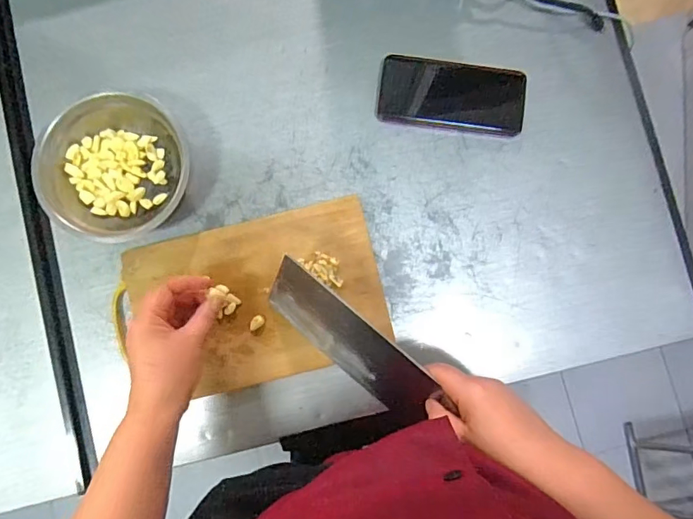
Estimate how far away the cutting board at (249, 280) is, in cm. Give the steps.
Opposite edges: (117, 337), (379, 271)
Physical span ≈ 30.6 cm
Apparent span = √((379 − 117)² + (337 − 271)²) = 270 px
Focal length ≈ 470 px
Depth = focal length × physical span ÷ apparent span = 470 × 30.6 ÷ 270 = 53.3 cm
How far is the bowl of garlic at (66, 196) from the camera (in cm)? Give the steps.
Opposite edges: (30, 167), (190, 167)
Physical span ≈ 17.8 cm
Apparent span = 190 − 30 = 160 px
Depth = focal length × physical span ÷ apparent span = 470 × 17.8 ÷ 160 = 52.3 cm
